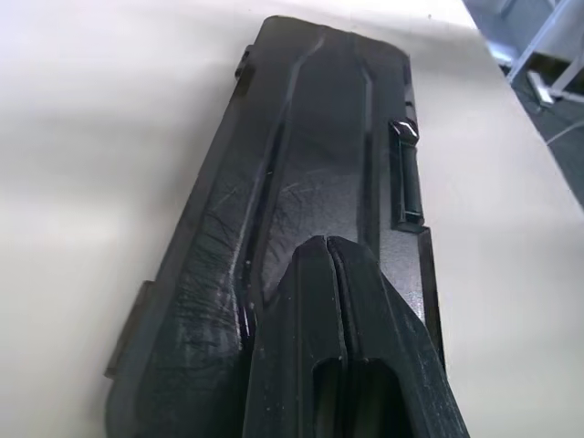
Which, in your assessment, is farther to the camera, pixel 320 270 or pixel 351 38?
pixel 351 38

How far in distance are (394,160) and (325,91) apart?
0.146ft

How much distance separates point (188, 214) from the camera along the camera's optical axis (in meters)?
0.10

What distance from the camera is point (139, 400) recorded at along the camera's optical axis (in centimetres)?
7.4

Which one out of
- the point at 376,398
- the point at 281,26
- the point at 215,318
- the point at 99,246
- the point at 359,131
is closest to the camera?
the point at 376,398

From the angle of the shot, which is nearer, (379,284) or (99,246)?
(379,284)

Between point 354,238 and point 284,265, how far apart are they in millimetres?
24

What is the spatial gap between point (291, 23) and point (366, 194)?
0.11 metres

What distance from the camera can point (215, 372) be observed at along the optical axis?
78 millimetres

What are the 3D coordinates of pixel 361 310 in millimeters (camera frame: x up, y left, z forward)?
(-15, -12, 62)

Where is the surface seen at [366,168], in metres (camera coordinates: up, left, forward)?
(0.019, -0.027, 0.130)

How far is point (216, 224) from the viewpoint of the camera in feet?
0.33

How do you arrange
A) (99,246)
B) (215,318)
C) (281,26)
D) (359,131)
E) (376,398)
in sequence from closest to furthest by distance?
(376,398) → (215,318) → (99,246) → (359,131) → (281,26)

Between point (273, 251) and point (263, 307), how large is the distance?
17mm

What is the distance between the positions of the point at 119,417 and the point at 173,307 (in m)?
0.02

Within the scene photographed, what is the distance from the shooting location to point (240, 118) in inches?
5.12

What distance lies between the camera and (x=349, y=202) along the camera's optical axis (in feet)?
0.39

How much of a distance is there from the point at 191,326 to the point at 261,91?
0.318 ft

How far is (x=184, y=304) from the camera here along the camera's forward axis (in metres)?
0.09

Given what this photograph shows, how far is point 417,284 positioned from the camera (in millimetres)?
106

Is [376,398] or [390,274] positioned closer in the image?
[376,398]

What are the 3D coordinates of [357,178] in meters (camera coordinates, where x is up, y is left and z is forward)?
(0.015, -0.023, 0.125)

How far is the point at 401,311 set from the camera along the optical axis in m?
0.07
